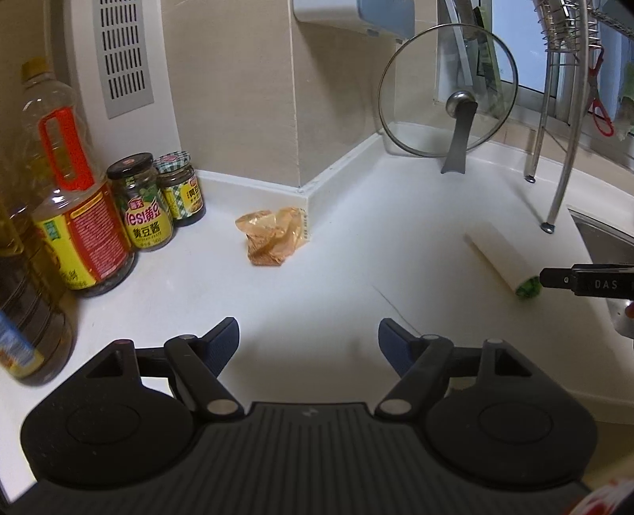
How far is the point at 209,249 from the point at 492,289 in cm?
34.7

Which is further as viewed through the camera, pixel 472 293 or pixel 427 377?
pixel 472 293

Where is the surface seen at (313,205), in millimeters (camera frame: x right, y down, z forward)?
(5, -58, 367)

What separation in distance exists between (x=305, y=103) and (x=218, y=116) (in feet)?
0.417

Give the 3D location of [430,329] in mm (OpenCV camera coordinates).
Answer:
(113, 72, 252)

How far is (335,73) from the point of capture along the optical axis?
1.135ft

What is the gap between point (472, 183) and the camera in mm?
508

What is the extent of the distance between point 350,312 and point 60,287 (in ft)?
1.182

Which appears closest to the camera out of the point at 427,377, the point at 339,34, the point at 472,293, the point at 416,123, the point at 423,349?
the point at 427,377

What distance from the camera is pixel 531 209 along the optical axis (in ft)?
1.421

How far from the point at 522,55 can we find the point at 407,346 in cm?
89.9

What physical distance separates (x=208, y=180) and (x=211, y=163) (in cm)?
2.6

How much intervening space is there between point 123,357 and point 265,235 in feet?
0.770

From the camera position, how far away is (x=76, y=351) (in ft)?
0.757

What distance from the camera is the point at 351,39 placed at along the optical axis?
351mm

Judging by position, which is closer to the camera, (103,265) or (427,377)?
(427,377)

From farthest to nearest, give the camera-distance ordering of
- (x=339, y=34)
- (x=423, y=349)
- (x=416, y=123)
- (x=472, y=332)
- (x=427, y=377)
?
(x=416, y=123), (x=339, y=34), (x=472, y=332), (x=423, y=349), (x=427, y=377)

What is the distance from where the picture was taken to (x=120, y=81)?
0.291 m

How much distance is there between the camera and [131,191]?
0.309m

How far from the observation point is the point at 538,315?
248 mm

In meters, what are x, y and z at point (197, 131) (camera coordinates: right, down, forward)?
(-0.165, -0.178, 0.389)

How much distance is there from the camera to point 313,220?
37.7 cm

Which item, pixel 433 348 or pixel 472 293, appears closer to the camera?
pixel 433 348
